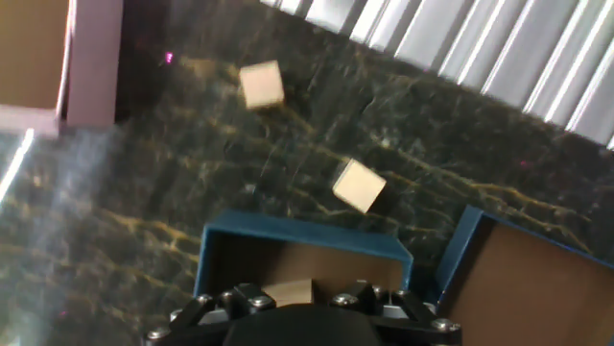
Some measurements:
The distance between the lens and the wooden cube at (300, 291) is 355 mm.
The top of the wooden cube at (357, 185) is 31 mm above the table.
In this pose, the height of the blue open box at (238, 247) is 64 mm.
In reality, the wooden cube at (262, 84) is 30 mm wide.
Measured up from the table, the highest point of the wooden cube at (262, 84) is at 30 mm.
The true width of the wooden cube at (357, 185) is 32 mm.
